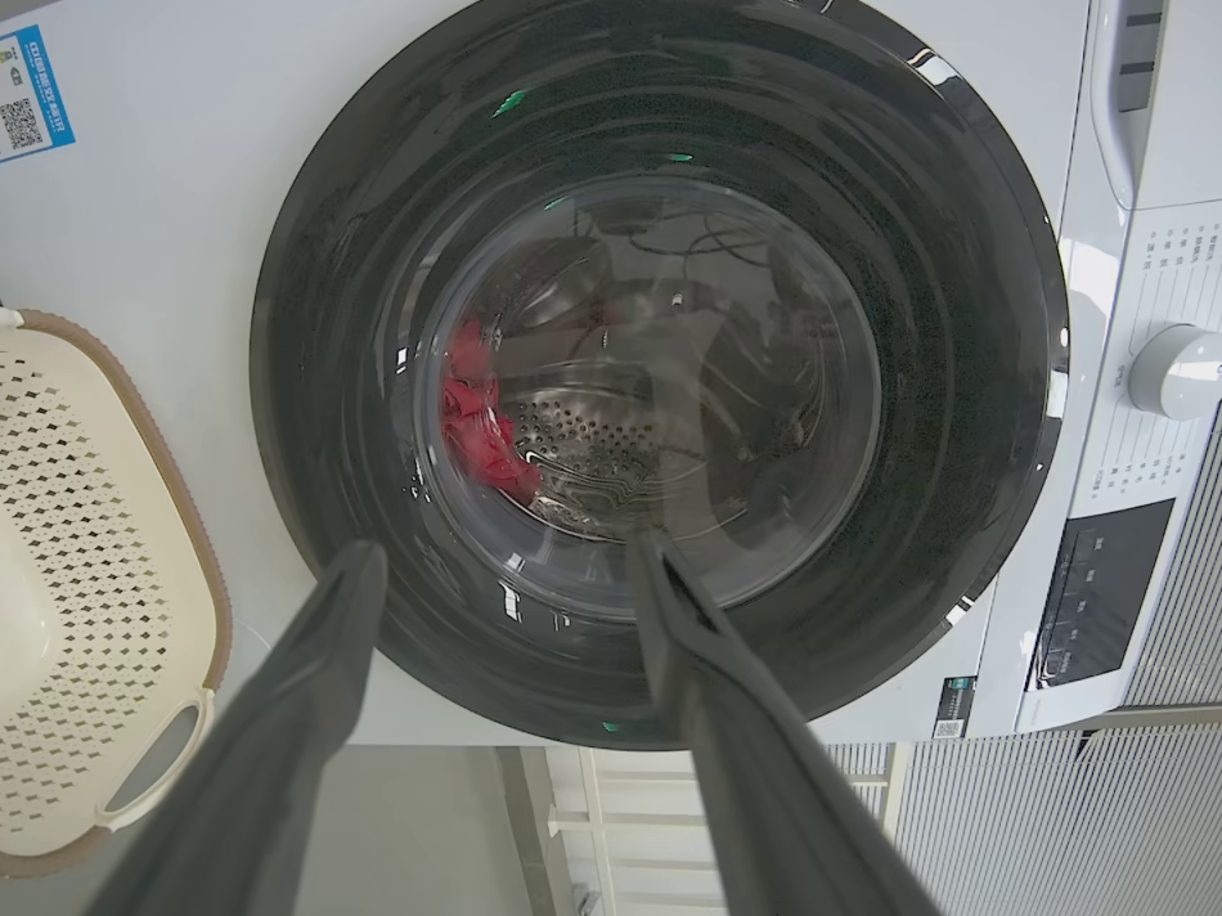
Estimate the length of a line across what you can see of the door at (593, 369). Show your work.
Physical size ≈ 45.1 cm
Edge pixels: (251, 369), (1050, 369)
Size in the image = 1050 - 251 = 799 px
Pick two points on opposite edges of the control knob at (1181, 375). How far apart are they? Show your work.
Physical size ≈ 5.6 cm
Edge pixels: (1170, 419), (1194, 325)
Size in the image = √((1194 - 1170)² + (419 - 325)²) = 97 px
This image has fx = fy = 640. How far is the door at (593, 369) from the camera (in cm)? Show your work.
Distance = focal length · physical size / size in the image = 640 · 45.1 / 799 = 36.1 cm
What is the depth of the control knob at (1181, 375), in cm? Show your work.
Distance = focal length · physical size / size in the image = 640 · 5.6 / 97 = 36.9 cm
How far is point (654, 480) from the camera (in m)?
0.46
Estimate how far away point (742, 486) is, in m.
0.44
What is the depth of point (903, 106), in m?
0.29
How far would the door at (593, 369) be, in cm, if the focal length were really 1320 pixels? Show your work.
Distance = focal length · physical size / size in the image = 1320 · 45.1 / 799 = 74.5 cm
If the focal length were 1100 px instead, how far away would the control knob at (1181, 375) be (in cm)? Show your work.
Distance = focal length · physical size / size in the image = 1100 · 5.6 / 97 = 63.5 cm
